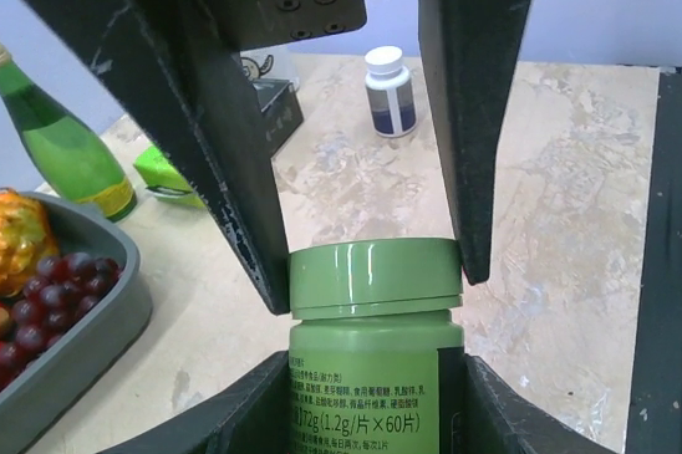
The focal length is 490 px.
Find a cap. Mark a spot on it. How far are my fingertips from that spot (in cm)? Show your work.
Where the fingertips would meet: at (378, 367), depth ≈ 14.8 cm
Cap: at (367, 277), depth ≈ 11.4 cm
Forward = object depth - fingertip depth = 11.4 - 14.8 = -3.4 cm
Right of the fingertips ≈ -0.1 cm
Down from the fingertips ≈ -2.7 cm
Straight-line distance = sqrt(forward^2 + right^2 + down^2) = sqrt((-3.4)^2 + (-0.1)^2 + (-2.7)^2) = 4.3 cm
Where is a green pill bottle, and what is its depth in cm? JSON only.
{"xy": [376, 346], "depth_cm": 11.3}
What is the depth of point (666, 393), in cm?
33.0
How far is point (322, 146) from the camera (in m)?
0.574
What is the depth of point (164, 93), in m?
0.092
